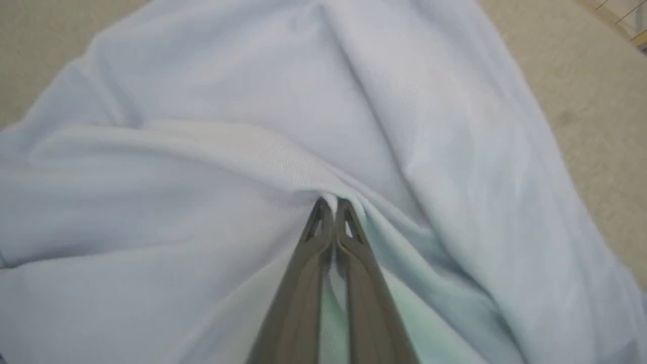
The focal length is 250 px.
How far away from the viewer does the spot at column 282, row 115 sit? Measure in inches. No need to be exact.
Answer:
about 5 inches
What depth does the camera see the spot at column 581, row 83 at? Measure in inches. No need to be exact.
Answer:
about 6 inches
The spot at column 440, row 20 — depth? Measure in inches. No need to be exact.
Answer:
about 5 inches
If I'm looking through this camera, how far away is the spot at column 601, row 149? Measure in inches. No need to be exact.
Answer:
about 5 inches
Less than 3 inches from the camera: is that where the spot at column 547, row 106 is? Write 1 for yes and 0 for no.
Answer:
0
